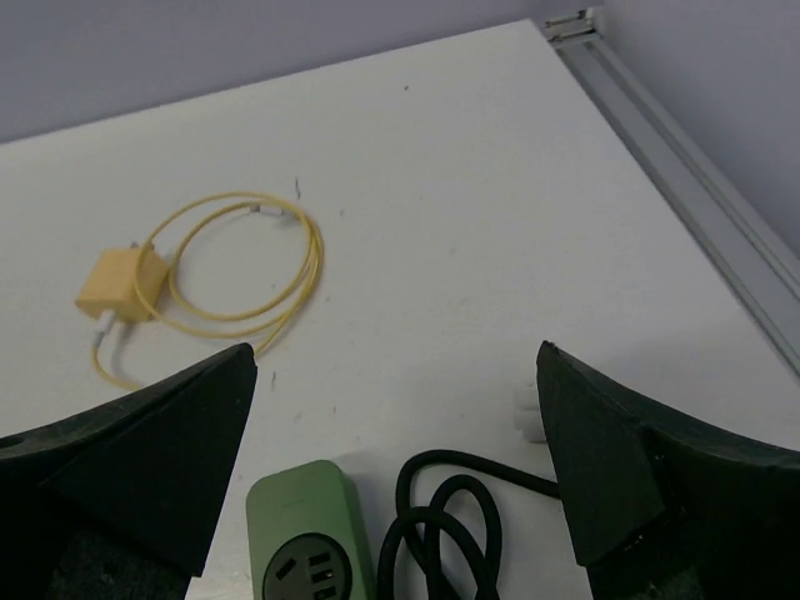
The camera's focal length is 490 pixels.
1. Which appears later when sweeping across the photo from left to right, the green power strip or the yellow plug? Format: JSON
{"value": "the green power strip"}
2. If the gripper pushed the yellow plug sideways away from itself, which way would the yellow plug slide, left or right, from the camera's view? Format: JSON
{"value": "left"}
